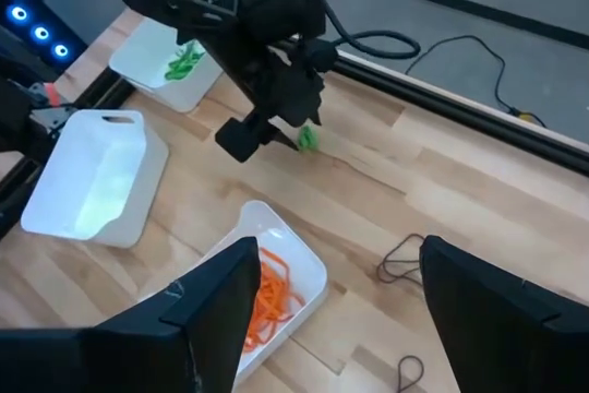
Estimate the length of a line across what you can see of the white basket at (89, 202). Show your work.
Real span ~ 15.8 cm
Opposite edges: (49, 159), (153, 195)
Span in pixels = sqrt((153 - 49)**2 + (195 - 159)**2) = 110 px
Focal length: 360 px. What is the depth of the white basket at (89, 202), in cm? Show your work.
Depth = focal length * real span / span in pixels = 360 * 15.8 / 110 = 51.7 cm
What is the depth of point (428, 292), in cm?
10.0
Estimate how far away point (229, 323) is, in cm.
7.8
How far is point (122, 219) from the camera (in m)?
0.483
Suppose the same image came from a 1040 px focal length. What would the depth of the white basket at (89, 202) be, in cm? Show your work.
Depth = focal length * real span / span in pixels = 1040 * 15.8 / 110 = 149.4 cm
